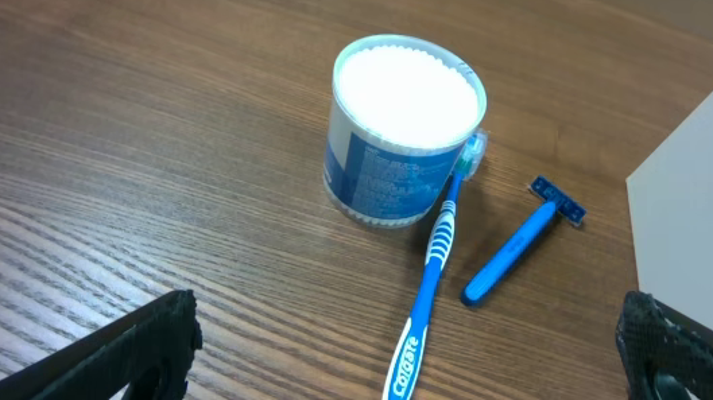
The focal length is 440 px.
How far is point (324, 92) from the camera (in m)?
0.327
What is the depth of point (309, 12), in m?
0.389
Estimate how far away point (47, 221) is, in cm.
21.9
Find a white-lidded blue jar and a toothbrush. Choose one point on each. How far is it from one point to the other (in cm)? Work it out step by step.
White-lidded blue jar: at (387, 173), depth ≈ 22.3 cm
Toothbrush: at (405, 365), depth ≈ 21.1 cm
Offset across the image ≈ 9.3 cm
Depth offset = 22.3 − 21.1 = 1.2 cm
Total distance = √(offset across the image² + depth offset²) = √(9.3² + 1.2²) = 9.4 cm
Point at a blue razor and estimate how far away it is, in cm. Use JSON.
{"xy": [561, 205], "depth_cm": 29.8}
